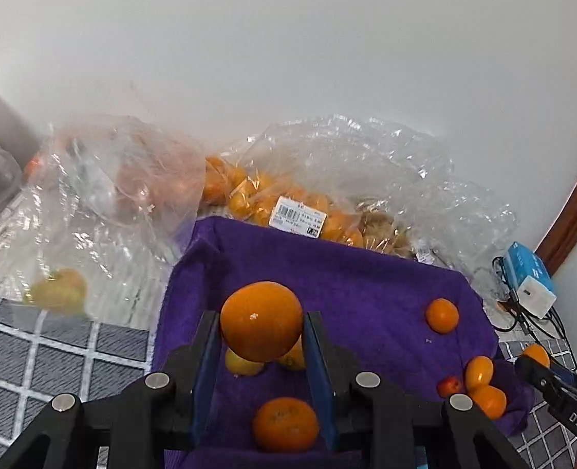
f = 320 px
Ranking the purple towel at x=359, y=289 and the point at x=73, y=178 by depth, the farther comes out as the purple towel at x=359, y=289.
Of the point at x=168, y=42 and the point at x=227, y=316, the shallower in depth is the point at x=227, y=316.
Measured from the camera, the point at x=427, y=236 is 38.9cm away.
The distance from the camera to the point at x=57, y=27 is 26.9cm.
In this image, the depth of the point at x=386, y=354 is roughly 26.8cm.
The depth at the point at x=444, y=179 is 42.0cm.
Measured in 3D, the distance from the purple towel at x=359, y=289 to the point at x=73, y=178 is 30.0cm.
